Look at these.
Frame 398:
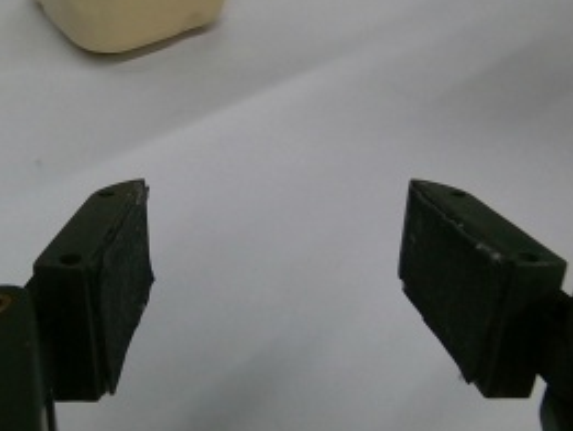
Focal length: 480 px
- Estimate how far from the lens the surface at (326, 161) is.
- 7.8 inches
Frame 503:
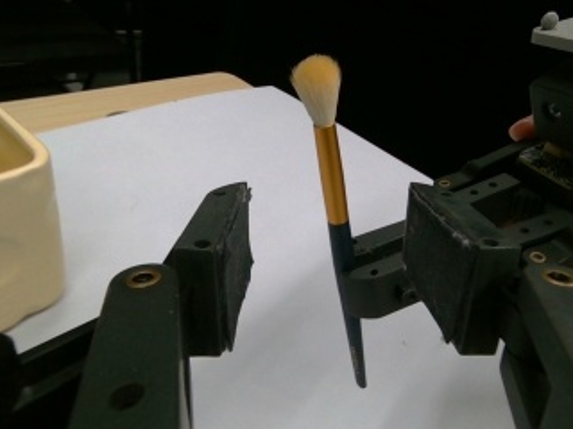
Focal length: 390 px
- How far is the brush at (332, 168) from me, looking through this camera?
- 4.7 inches
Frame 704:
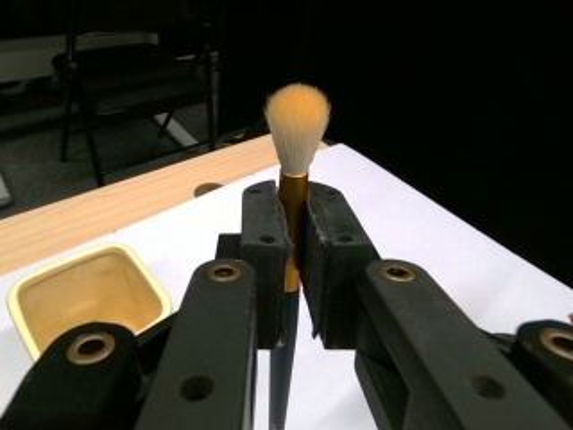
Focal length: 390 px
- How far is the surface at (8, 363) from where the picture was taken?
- 11.7 inches
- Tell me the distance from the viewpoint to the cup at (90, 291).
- 11.0 inches
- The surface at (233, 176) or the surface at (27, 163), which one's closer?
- the surface at (233, 176)
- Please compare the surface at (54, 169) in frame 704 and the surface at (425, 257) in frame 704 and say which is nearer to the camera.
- the surface at (425, 257) in frame 704
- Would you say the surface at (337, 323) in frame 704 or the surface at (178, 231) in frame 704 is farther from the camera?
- the surface at (178, 231) in frame 704
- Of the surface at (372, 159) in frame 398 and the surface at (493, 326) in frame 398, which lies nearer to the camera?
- the surface at (493, 326) in frame 398
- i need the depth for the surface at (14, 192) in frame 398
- 6.3 inches
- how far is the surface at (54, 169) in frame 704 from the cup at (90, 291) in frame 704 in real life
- 54.6 inches
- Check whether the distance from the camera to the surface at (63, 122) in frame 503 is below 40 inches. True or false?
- true
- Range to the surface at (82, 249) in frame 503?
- 11.5 inches
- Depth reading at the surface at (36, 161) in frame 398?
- 6.7 inches
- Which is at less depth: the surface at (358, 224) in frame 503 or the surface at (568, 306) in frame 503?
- the surface at (568, 306) in frame 503
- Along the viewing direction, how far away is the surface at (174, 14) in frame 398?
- 8.3 inches
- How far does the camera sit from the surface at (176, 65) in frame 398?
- 8.6 inches
